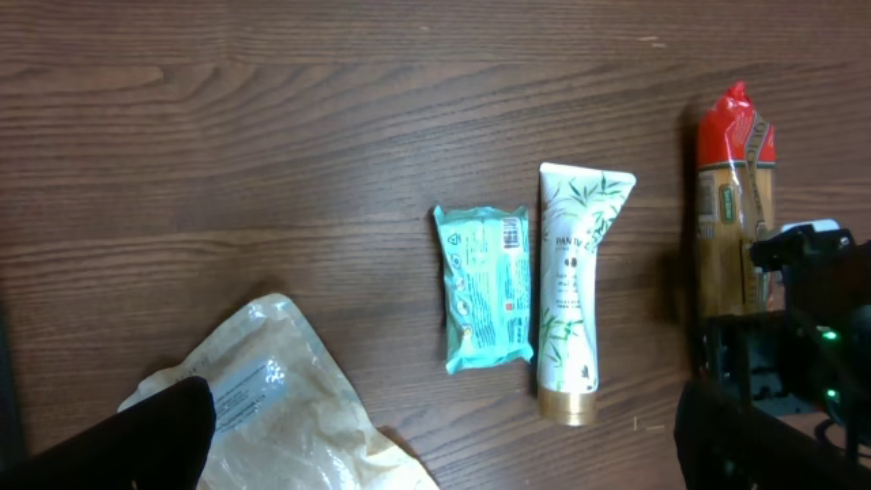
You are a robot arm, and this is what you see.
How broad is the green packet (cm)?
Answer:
6.9
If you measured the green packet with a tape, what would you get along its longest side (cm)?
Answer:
12.5
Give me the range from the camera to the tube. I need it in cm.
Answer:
35.9
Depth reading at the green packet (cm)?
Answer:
34.6
